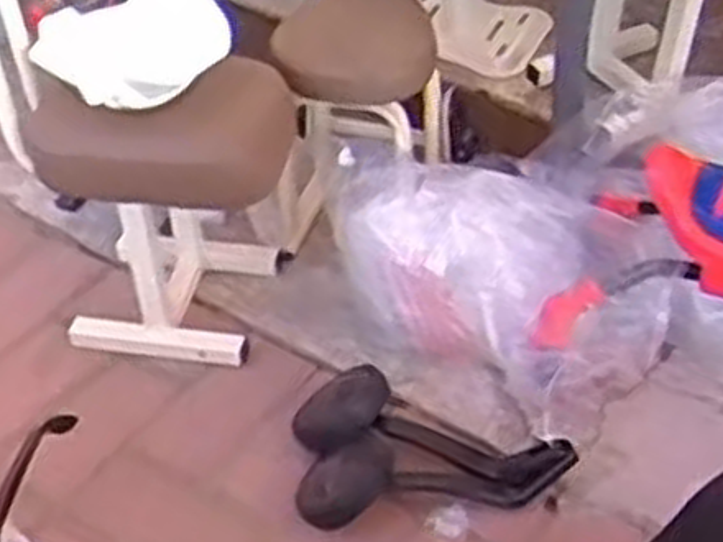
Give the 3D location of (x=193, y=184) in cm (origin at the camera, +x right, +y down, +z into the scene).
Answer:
(-16.4, -8.5, 120.3)

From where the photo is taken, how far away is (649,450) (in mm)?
1273

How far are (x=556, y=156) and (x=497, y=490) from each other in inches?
18.29

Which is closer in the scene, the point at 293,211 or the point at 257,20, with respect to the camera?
the point at 293,211

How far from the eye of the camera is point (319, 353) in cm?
139.1

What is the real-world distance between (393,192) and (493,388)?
0.789 ft

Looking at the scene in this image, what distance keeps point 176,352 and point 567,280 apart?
0.440m

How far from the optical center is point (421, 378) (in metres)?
1.359

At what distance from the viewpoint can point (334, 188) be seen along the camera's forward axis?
1346 mm

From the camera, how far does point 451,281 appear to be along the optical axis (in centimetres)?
125.0

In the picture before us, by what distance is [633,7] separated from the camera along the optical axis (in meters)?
1.666

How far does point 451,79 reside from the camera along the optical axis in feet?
5.171

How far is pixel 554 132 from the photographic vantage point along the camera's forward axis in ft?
4.917

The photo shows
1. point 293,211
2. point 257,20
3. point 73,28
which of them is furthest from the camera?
point 257,20

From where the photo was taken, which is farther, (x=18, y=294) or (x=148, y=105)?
(x=18, y=294)

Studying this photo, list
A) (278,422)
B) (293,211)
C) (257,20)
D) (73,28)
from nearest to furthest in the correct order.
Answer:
(73,28) < (278,422) < (293,211) < (257,20)

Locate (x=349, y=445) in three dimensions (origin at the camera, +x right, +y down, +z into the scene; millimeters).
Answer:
(-12, 174, 1227)

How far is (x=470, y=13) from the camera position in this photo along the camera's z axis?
5.445ft

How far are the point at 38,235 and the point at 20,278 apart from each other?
0.281 ft

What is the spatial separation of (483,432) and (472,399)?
5.1 cm

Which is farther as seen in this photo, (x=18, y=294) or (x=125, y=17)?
(x=18, y=294)

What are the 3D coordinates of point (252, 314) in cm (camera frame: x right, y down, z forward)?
(-12.6, 5.0, 143.7)

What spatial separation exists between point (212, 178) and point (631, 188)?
486 mm
